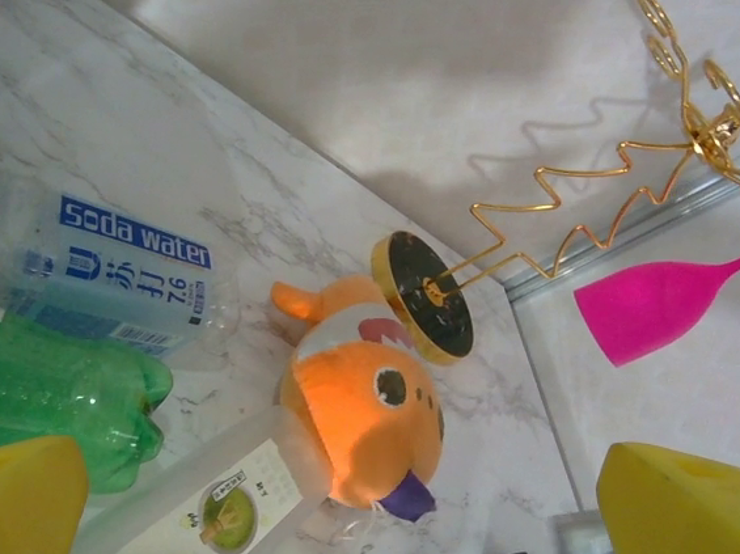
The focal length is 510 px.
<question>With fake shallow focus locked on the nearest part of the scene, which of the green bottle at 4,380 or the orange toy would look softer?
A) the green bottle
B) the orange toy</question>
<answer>B</answer>
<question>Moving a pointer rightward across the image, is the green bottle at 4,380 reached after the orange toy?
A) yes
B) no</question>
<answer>B</answer>
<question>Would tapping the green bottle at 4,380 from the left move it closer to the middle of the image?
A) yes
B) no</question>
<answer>A</answer>
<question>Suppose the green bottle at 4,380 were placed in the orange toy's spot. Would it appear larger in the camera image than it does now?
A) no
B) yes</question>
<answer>A</answer>
